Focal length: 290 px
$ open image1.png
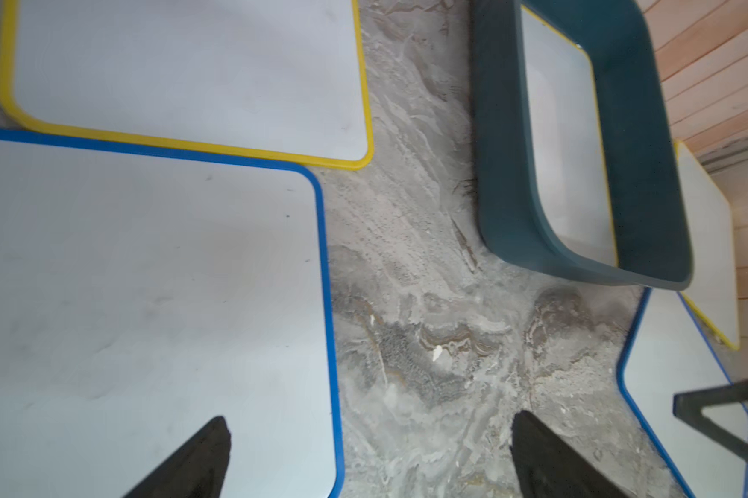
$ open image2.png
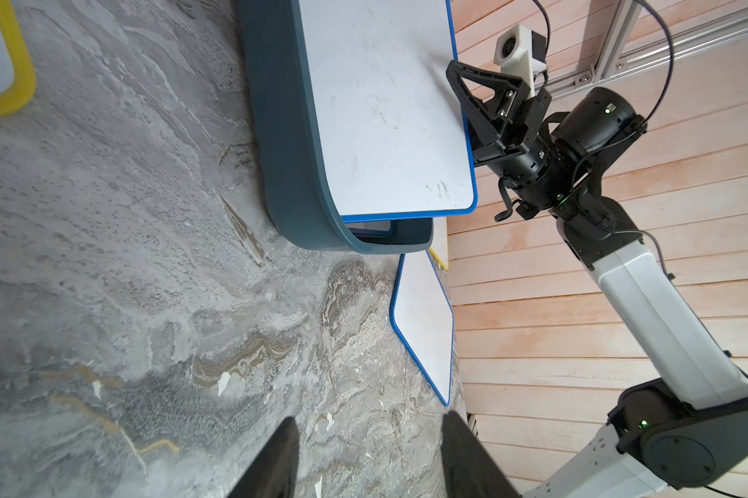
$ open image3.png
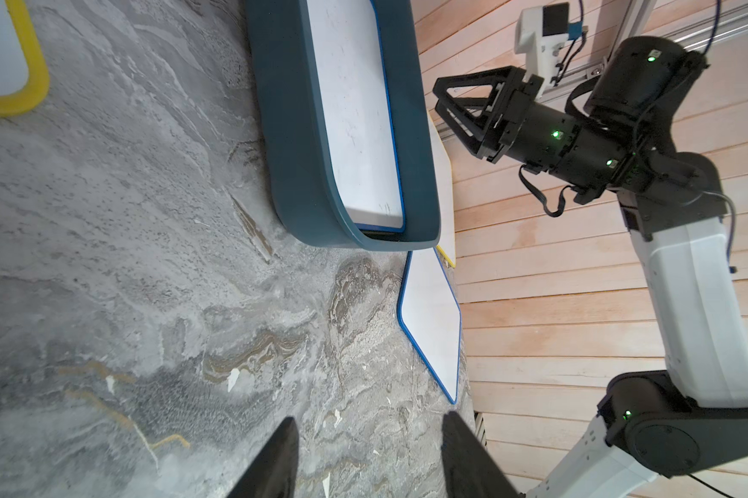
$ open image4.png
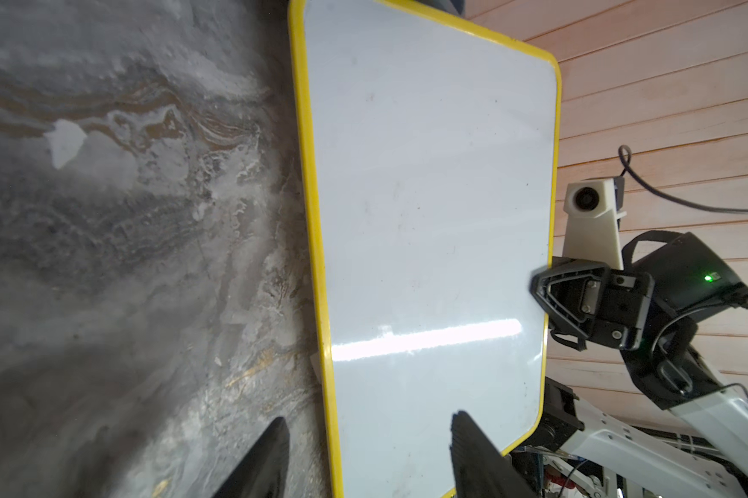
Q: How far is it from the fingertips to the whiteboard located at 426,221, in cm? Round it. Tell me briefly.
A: roughly 10 centimetres
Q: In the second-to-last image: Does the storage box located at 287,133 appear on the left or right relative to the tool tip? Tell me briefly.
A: Confirmed: left.
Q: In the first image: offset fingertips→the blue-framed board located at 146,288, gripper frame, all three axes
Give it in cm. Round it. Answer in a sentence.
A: 12 centimetres left, 0 centimetres up and 7 centimetres forward to get there.
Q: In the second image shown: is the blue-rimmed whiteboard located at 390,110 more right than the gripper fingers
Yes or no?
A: Yes.
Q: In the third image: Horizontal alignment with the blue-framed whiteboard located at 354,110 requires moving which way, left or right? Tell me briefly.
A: The blue-framed whiteboard located at 354,110? left.
